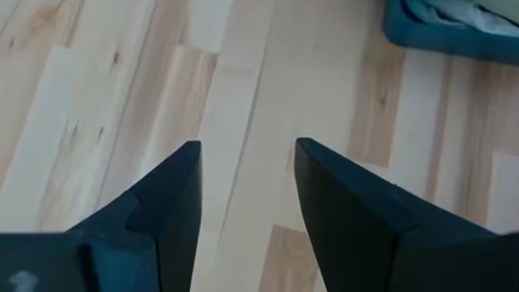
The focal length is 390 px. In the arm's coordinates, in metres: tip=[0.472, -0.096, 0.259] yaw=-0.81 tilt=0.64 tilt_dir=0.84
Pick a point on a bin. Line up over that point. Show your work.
Bin: pixel (478, 47)
Going straight down, the gripper lands at: (241, 190)
Gap right in the image ≈ 0.211 m
Gap up in the image ≈ 0.118 m
Image right, in the arm's axes = (cos(yaw), sin(yaw)) = (cos(-0.81), sin(-0.81)) = (0.689, -0.724)
Image up, in the arm's axes = (-sin(yaw), cos(yaw)) = (0.724, 0.689)
Move = gap right * image right + gap up * image up = 0.211 * (0.689, -0.724) + 0.118 * (0.724, 0.689) = (0.231, -0.071) m
Goal = tip + move = (0.472, -0.096) + (0.231, -0.071) = (0.703, -0.167) m
Distance to move = sqrt(0.231^2 + (-0.071)^2) = 0.242 m
Lined up before moving (within 0.02 m)? 0.242 >= 0.02, so no
